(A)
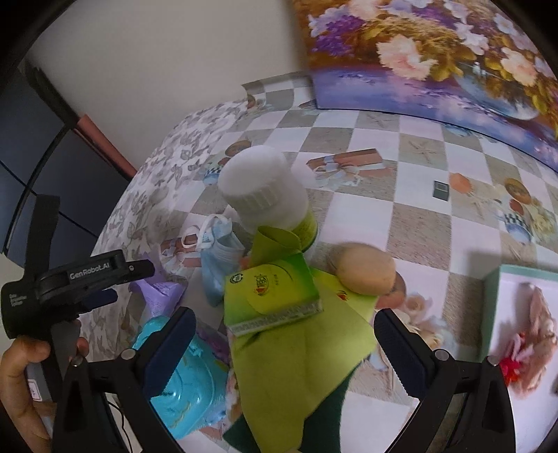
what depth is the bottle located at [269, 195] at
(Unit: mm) 127
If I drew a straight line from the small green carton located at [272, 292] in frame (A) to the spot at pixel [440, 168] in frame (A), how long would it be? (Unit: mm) 233
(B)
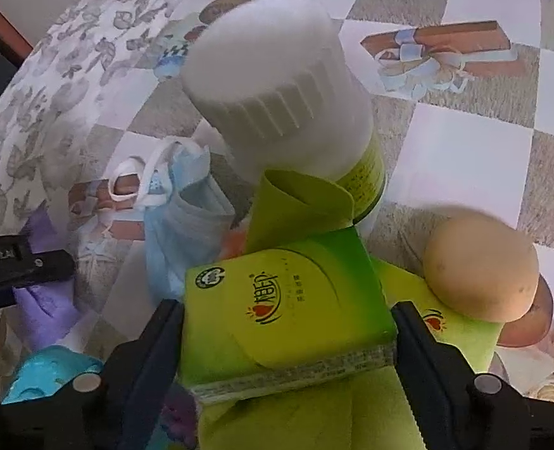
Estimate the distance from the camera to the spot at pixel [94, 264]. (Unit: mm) 237
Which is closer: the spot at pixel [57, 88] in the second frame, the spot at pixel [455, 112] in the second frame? spot at pixel [455, 112] in the second frame
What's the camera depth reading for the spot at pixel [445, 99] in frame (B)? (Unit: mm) 189
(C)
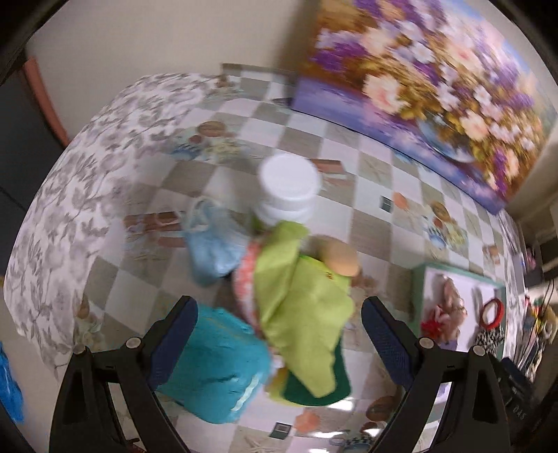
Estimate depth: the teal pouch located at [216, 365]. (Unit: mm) 121
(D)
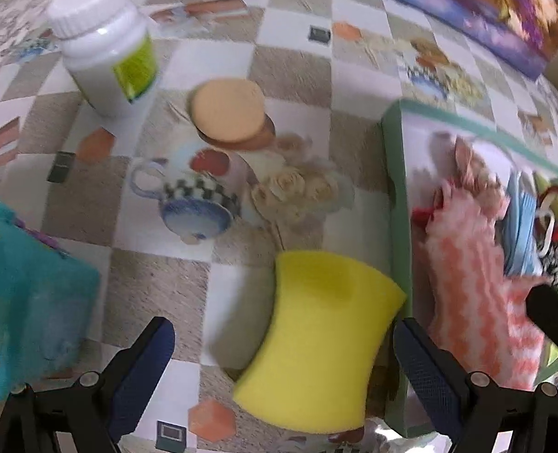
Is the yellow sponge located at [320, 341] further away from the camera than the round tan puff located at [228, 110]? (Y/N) N
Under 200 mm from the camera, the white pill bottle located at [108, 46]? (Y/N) Y
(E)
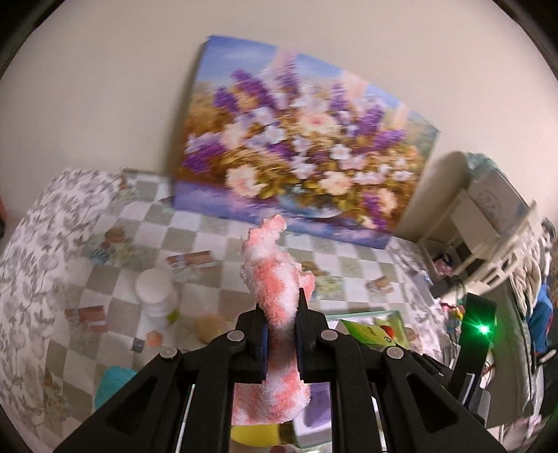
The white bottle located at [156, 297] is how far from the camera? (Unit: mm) 225
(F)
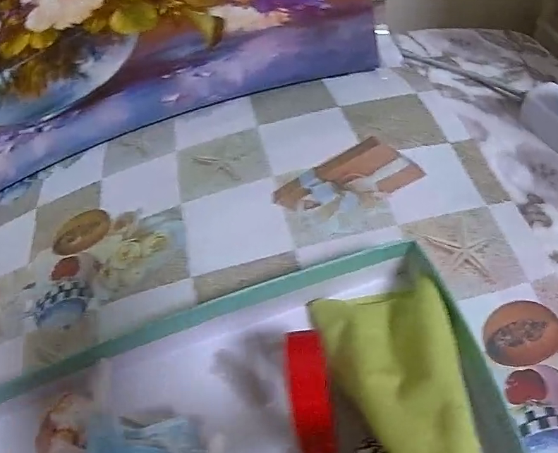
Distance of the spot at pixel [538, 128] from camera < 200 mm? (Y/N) N
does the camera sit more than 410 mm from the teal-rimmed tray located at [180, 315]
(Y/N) N
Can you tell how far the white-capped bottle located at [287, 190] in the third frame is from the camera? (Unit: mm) 160
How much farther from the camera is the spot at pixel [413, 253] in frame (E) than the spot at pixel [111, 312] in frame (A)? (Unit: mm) 366
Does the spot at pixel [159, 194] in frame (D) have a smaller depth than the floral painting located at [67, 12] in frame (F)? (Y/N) Y
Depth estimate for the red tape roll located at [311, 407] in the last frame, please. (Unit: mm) 155
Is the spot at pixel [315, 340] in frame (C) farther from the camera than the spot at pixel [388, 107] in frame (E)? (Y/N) N
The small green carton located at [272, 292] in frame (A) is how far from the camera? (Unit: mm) 134
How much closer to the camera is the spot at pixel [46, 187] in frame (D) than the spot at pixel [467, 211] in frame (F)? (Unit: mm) 112
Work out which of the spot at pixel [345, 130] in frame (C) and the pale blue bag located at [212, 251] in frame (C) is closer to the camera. pale blue bag located at [212, 251] in frame (C)
